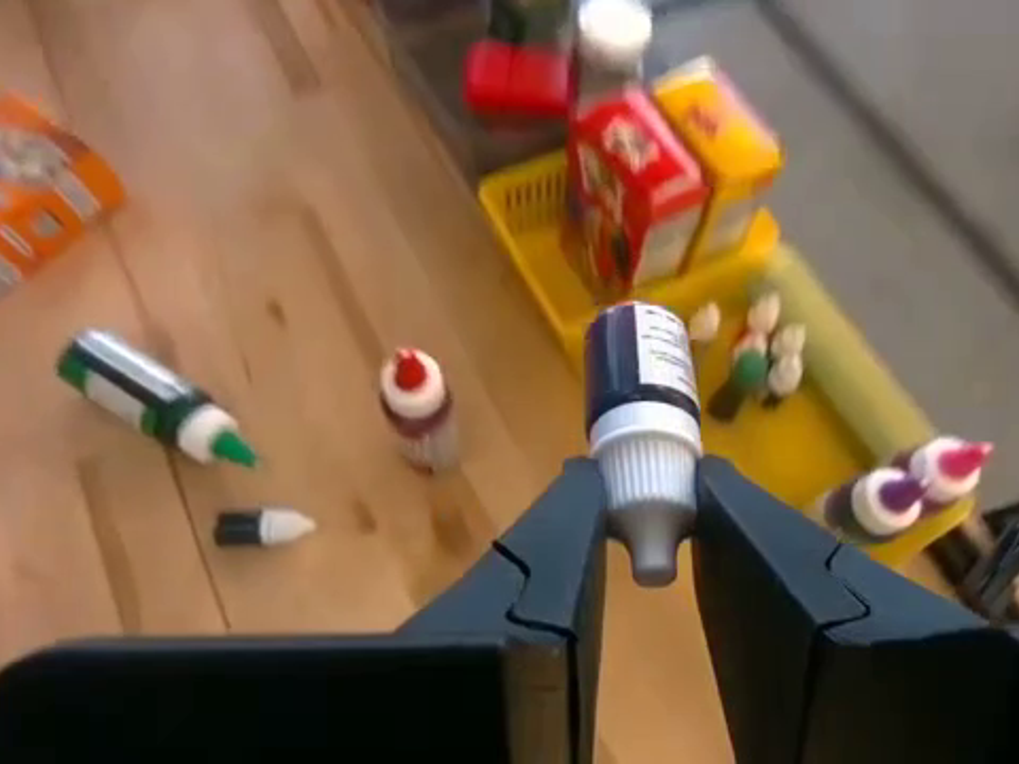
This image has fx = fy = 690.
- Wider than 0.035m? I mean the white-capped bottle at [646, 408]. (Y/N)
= N
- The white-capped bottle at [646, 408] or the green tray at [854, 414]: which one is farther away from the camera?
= green tray
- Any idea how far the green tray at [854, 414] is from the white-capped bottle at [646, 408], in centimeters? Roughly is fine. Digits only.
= 34
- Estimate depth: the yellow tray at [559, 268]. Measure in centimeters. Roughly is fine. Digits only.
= 46
